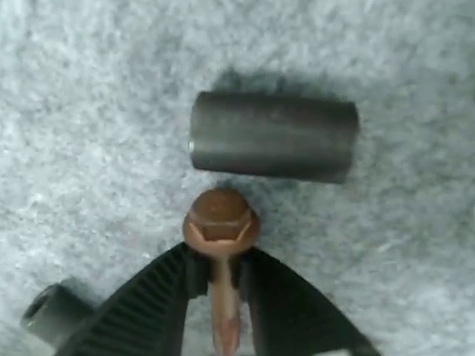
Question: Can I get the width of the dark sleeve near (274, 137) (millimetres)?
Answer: 19 millimetres

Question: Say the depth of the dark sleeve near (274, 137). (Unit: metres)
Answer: 0.086 metres

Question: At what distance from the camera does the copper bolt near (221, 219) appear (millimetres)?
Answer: 101 millimetres

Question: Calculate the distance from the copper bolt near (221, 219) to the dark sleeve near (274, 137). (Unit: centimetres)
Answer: 2.8 centimetres

